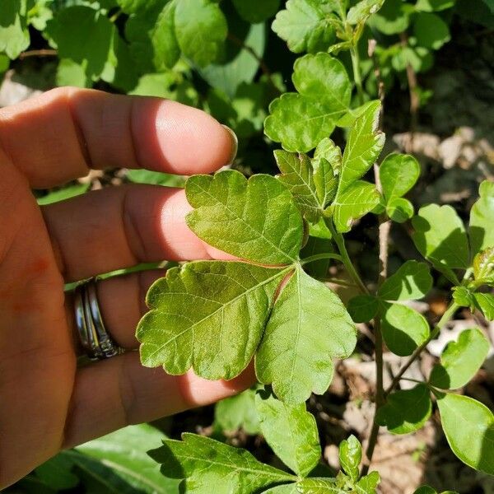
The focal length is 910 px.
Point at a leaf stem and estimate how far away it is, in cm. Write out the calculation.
Position in the image: (346, 256)
Edges: (326, 217), (365, 294)
Span in pixels = sqrt((365 - 326)**2 + (294 - 217)**2) = 86 px
Real span ~ 2.1 cm
Depth = focal length * real span / span in pixels = 910 * 2.1 / 86 = 22.2 cm
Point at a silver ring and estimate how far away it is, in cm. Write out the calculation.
Position in the image: (92, 323)
Edges: (81, 283), (103, 359)
Span in pixels = sqrt((103 - 81)**2 + (359 - 283)**2) = 79 px
Real span ~ 2.4 cm
Depth = focal length * real span / span in pixels = 910 * 2.4 / 79 = 27.6 cm
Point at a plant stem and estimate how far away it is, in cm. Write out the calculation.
Position in the image: (423, 346)
Edges: (384, 397), (456, 304)
Span in pixels = sqrt((456 - 384)**2 + (397 - 304)**2) = 118 px
Real span ~ 3.0 cm
Depth = focal length * real span / span in pixels = 910 * 3.0 / 118 = 23.1 cm
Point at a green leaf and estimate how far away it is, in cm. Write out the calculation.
Position in the image: (207, 317)
Edges: (142, 356), (286, 271)
Span in pixels = sqrt((286 - 142)**2 + (356 - 271)**2) = 167 px
Real span ~ 3.9 cm
Depth = focal length * real span / span in pixels = 910 * 3.9 / 167 = 21.3 cm
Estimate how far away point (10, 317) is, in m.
0.249
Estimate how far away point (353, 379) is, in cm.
33.0
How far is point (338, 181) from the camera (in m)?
0.212
